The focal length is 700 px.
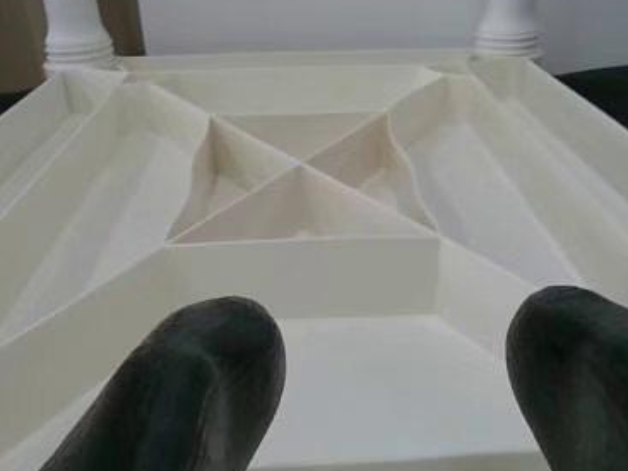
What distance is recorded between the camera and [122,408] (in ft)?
0.221

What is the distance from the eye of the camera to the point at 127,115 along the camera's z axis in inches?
18.65

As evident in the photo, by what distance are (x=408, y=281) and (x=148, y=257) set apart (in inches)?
3.79

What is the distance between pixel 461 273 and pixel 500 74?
0.306 meters

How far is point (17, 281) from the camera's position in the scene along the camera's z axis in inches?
11.10

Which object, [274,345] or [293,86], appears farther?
[293,86]

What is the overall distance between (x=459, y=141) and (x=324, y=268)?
21.2 centimetres

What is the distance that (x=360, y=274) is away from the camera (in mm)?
263

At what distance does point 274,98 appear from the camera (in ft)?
1.695

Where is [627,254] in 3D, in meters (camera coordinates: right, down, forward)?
(0.118, 0.007, 0.258)

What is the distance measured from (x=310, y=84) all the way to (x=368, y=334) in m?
0.300

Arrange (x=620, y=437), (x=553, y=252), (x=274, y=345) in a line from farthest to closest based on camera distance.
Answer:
(x=553, y=252), (x=274, y=345), (x=620, y=437)

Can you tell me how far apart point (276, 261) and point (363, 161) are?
127 millimetres

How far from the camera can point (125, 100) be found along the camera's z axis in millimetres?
478

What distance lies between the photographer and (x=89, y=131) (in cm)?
40.9

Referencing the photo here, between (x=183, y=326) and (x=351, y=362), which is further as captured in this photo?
(x=351, y=362)

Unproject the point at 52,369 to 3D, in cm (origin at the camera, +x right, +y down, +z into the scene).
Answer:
(-8.2, 4.2, 22.0)

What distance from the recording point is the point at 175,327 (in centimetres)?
8.4

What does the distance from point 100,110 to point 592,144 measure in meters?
0.288

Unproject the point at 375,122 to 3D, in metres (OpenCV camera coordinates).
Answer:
(0.035, -0.063, 0.393)

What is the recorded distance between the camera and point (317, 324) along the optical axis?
262 millimetres

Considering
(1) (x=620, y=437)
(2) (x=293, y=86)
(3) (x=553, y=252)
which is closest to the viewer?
(1) (x=620, y=437)

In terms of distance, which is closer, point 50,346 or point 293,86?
point 50,346
